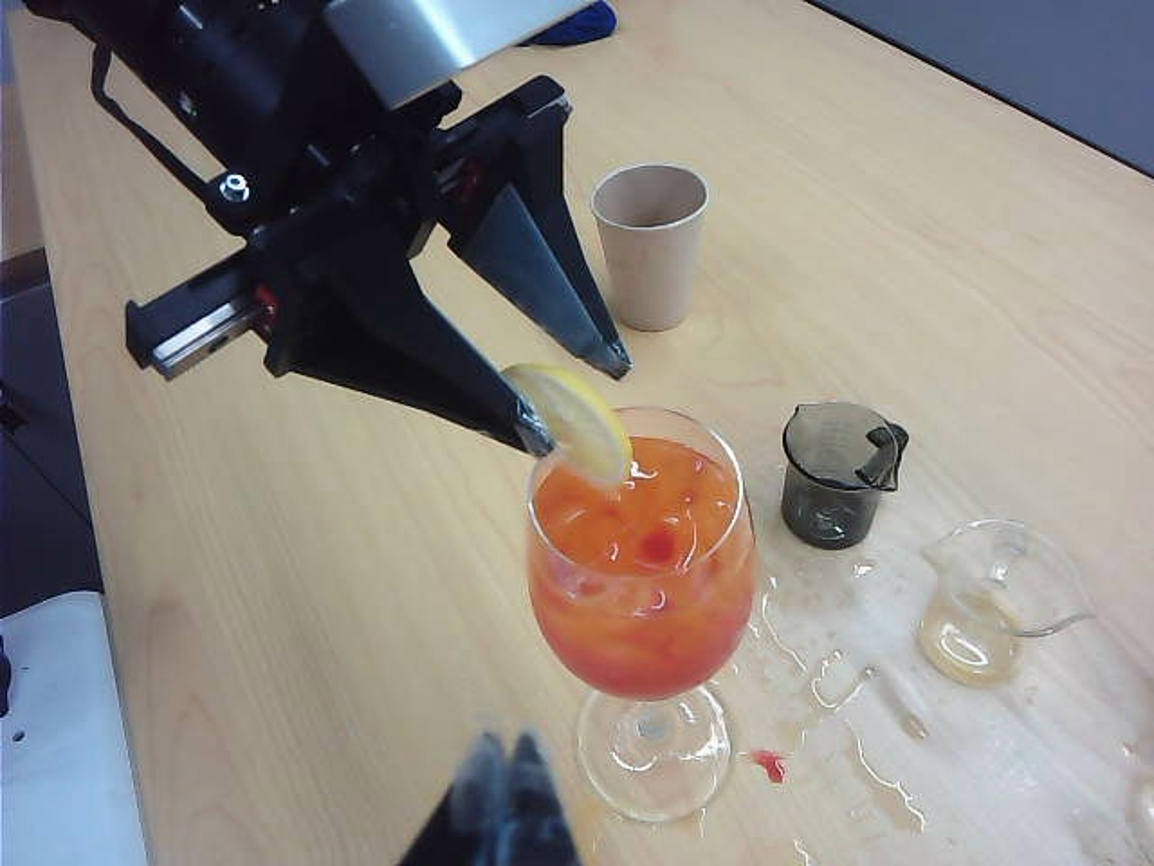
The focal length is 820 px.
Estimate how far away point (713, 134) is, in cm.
74.3
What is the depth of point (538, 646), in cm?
43.1
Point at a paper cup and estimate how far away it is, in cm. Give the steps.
Position in the image: (646, 206)
Opposite edges: (650, 165), (650, 329)
Size in the image = 329 - 165 = 164 px
Actual size ≈ 10.9 cm
Depth = focal length × actual size / size in the image = 820 × 10.9 / 164 = 54.5 cm
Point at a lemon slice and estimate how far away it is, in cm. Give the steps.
Position in the image: (583, 423)
Opposite edges: (537, 364), (622, 481)
Size in the image = √((622 - 537)² + (481 - 364)²) = 145 px
Actual size ≈ 4.5 cm
Depth = focal length × actual size / size in the image = 820 × 4.5 / 145 = 25.4 cm
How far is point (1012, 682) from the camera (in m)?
0.397
